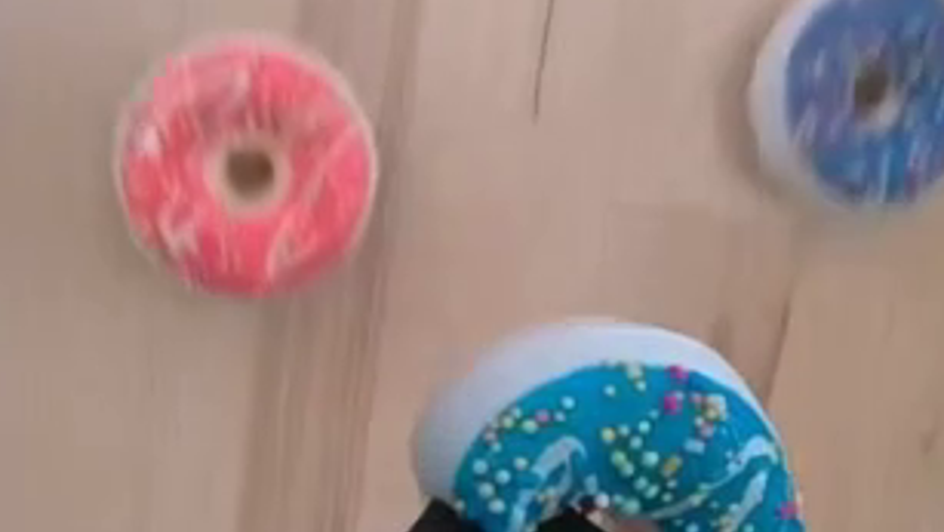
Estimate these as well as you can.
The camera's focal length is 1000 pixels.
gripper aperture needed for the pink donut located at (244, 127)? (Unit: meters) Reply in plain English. To fit around the pink donut located at (244, 127), the fingers should spread 0.046 meters.
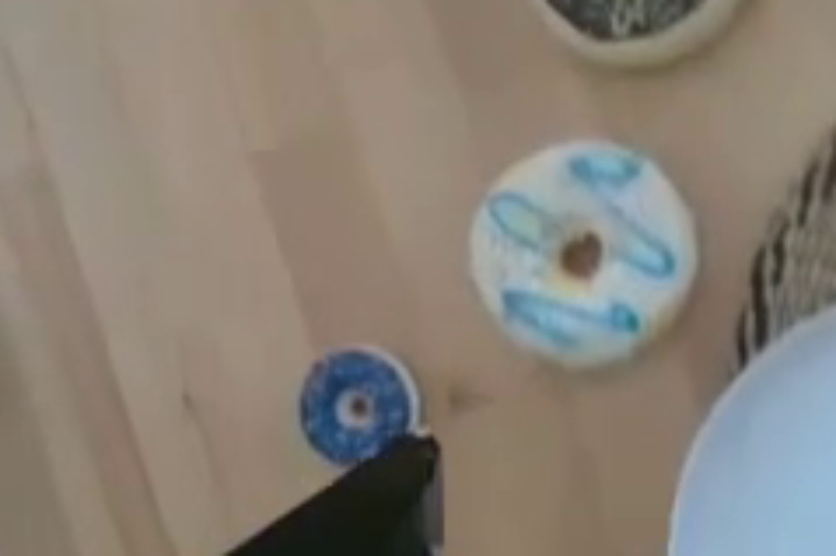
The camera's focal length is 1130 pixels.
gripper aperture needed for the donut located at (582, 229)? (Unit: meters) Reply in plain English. To fit around the donut located at (582, 229), the fingers should spread 0.081 meters.
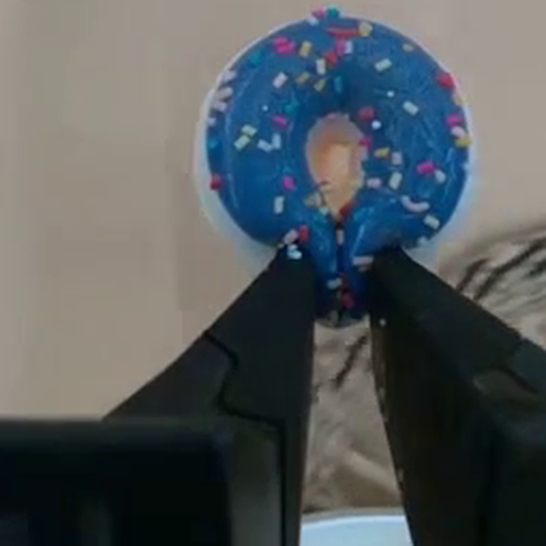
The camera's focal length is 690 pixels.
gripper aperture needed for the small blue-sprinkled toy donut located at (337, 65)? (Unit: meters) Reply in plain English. To fit around the small blue-sprinkled toy donut located at (337, 65), the fingers should spread 0.040 meters.
